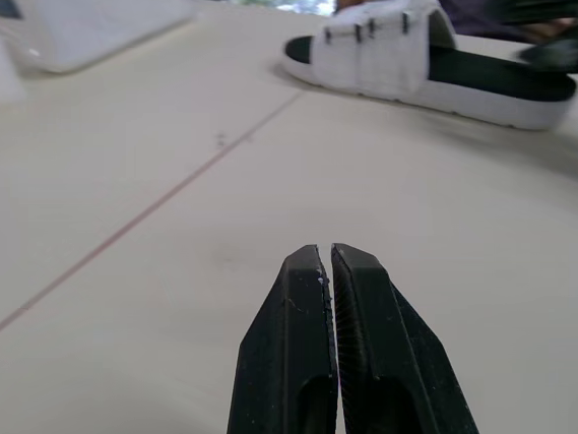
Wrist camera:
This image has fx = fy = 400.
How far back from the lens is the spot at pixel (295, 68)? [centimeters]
38.7 cm
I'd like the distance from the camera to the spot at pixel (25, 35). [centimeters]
38.0 cm
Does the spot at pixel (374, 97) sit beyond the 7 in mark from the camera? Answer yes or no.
Yes
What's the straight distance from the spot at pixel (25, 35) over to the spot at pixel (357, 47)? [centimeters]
31.2 cm
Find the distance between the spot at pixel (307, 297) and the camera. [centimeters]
7.1 cm
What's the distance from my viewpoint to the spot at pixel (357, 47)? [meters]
0.348 m
